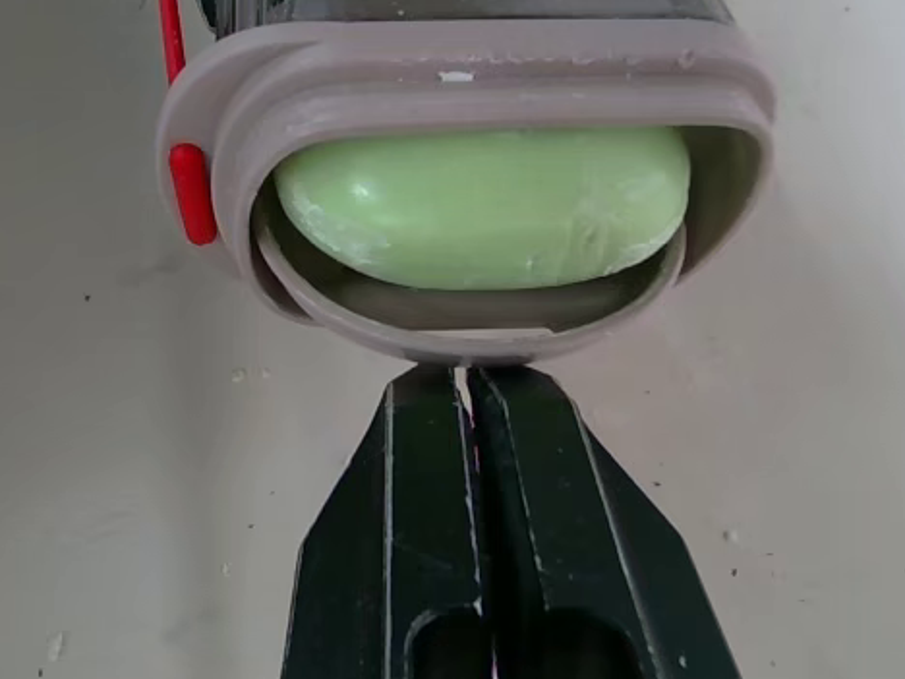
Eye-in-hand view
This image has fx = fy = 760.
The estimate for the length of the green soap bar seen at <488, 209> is 4 centimeters.
